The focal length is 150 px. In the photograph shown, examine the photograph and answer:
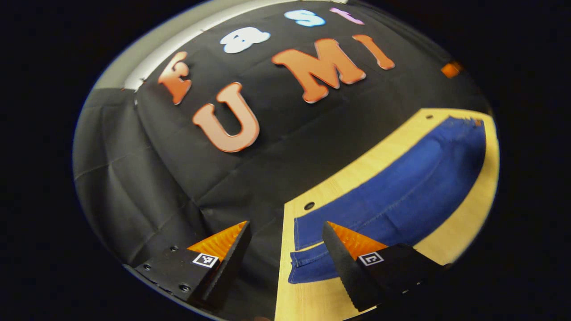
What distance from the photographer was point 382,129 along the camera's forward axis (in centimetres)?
54.1

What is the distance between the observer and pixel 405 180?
359 mm

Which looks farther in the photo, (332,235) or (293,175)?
(293,175)

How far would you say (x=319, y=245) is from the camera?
37.6 centimetres

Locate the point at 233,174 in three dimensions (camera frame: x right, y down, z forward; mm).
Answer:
(-250, 65, 655)

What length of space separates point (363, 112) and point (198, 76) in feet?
2.566

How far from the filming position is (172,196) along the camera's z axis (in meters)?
0.531

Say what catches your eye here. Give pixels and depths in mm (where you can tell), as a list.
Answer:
- hemmed cuffs (303,254): 371 mm
- wooden table (450,232)
- waist (464,127)

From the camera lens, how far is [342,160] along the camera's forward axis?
0.635 m

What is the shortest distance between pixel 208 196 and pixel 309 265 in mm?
606

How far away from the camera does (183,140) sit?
576 millimetres

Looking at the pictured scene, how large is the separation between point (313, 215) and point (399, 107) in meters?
0.720

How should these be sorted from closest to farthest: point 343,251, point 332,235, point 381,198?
1. point 343,251
2. point 332,235
3. point 381,198

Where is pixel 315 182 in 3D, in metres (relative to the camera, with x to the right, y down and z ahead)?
(0.153, 0.111, 0.703)

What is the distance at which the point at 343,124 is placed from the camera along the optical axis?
549mm

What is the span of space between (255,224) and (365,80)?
101.3cm

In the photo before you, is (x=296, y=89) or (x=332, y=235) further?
(x=296, y=89)

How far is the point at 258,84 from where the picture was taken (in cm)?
49.3
